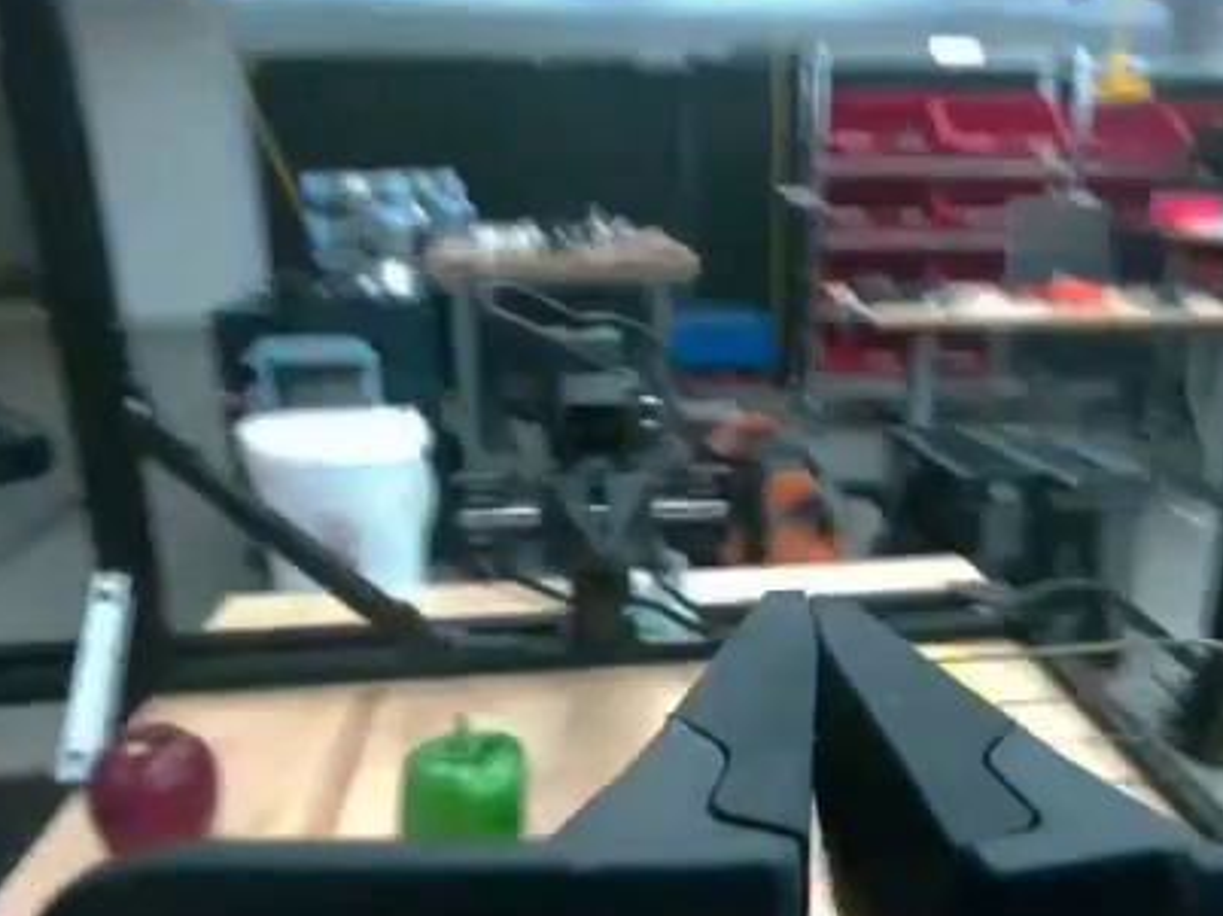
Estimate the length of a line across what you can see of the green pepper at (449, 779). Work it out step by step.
Real size: about 6.7 cm
Edges: (403, 779), (524, 779)
Size in pixels = 524 - 403 = 121 px
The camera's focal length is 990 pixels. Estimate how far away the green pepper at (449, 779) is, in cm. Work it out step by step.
Distance = focal length * real size / size in pixels = 990 * 6.7 / 121 = 54.8 cm
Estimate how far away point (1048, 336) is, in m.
3.86
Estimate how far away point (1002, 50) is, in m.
4.54
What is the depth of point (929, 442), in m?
2.71
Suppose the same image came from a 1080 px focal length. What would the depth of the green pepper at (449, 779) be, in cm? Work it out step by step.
Distance = focal length * real size / size in pixels = 1080 * 6.7 / 121 = 59.8 cm
